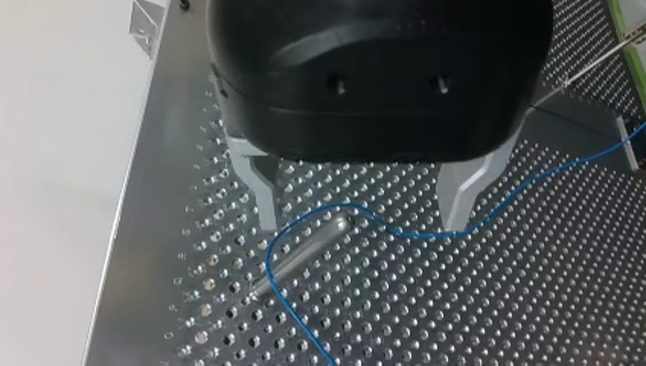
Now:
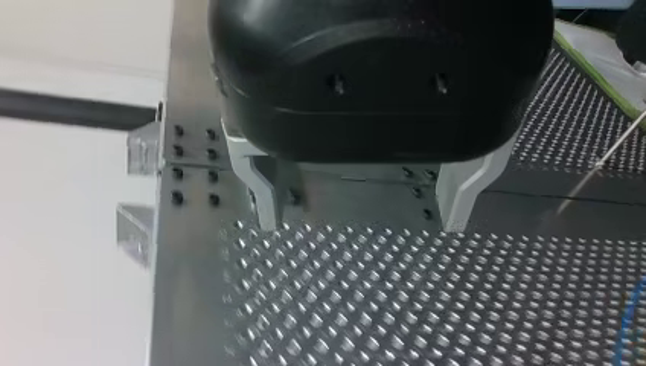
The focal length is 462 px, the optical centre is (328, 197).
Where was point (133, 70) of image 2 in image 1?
out of view
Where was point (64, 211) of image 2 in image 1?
out of view
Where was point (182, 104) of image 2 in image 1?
out of view
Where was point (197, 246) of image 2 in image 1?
[193, 48]
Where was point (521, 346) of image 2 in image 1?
[424, 193]
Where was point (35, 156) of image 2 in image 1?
out of view
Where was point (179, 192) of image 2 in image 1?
[186, 0]
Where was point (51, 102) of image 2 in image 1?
out of view
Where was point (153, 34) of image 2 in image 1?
out of view
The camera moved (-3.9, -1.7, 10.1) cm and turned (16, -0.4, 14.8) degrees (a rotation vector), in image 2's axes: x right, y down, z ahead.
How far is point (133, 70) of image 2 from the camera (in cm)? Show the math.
Match in image 1: out of view, so can't triangulate
Depth ≈ 54.6 cm
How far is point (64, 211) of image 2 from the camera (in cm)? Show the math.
Match in image 1: out of view, so can't triangulate
Depth ≈ 38.1 cm
